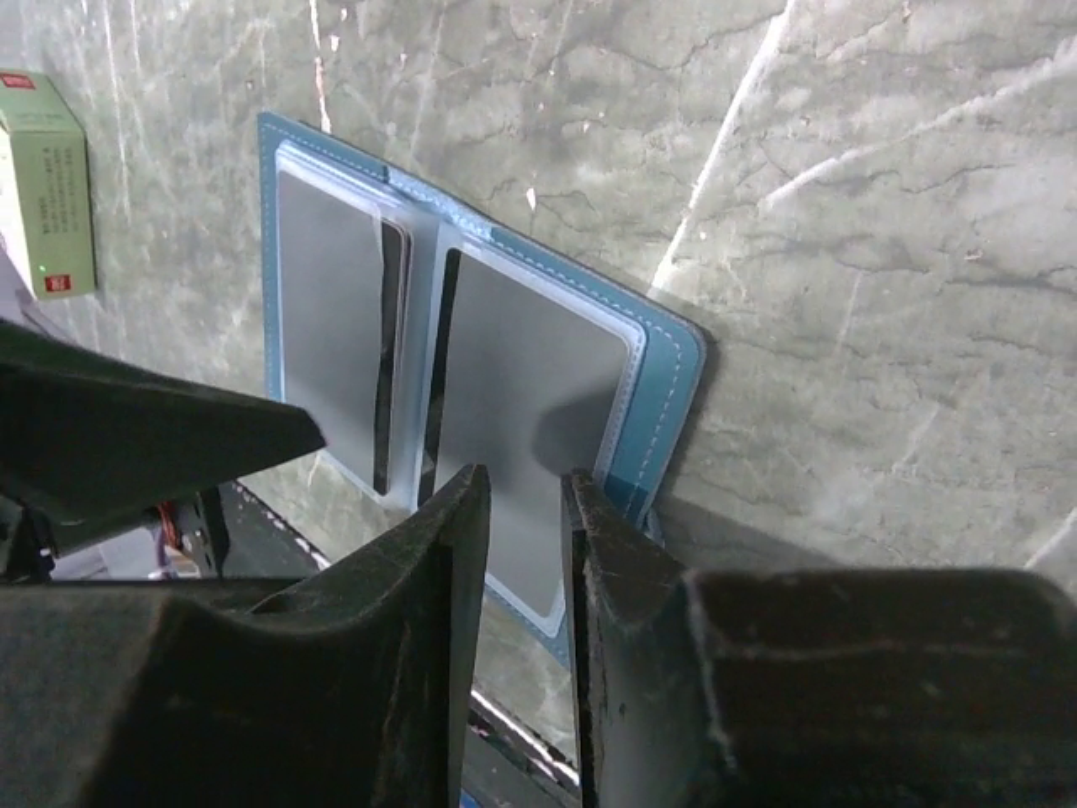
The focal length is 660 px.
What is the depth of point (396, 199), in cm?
16.7
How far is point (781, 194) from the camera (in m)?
0.109
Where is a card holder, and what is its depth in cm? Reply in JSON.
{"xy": [446, 344], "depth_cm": 17.0}
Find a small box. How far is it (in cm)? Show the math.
Location: (46, 239)
Opposite edges: (36, 72), (50, 299)
Size in the image = √((50 - 36)² + (299 - 72)²) = 227 px
Physical size ≈ 12.4 cm
Distance from the camera = focal length · physical size / size in the image = 660 · 12.4 / 227 = 36.1 cm
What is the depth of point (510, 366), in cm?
15.7
